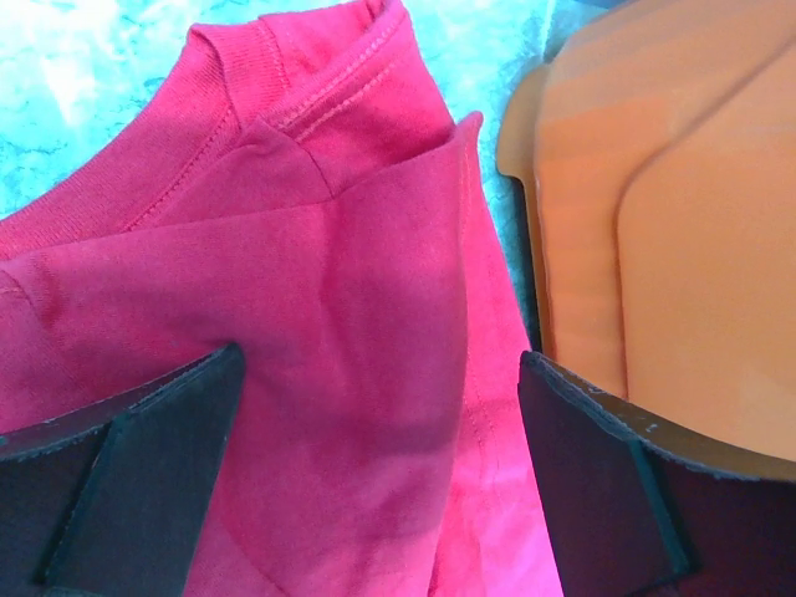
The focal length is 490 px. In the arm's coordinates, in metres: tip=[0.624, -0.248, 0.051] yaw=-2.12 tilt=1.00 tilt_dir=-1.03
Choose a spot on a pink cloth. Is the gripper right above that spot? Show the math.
Pink cloth: pixel (289, 208)
Where the gripper would land: (370, 357)
Error right in the image ≈ -0.024 m
Error up in the image ≈ 0.045 m
Image right, in the arm's axes = (cos(yaw), sin(yaw)) = (cos(-2.12), sin(-2.12)) = (-0.522, -0.853)
Image up, in the arm's axes = (-sin(yaw), cos(yaw)) = (0.853, -0.522)
Move = error right × image right + error up × image up = -0.024 × (-0.522, -0.853) + 0.045 × (0.853, -0.522) = (0.051, -0.003) m
Goal = tip + move = (0.624, -0.248) + (0.051, -0.003) = (0.675, -0.251) m
Length of the move = √(0.051² + (-0.003)²) = 0.051 m
Lined up (within 0.02 m)? 0.051 ≥ 0.02, so no
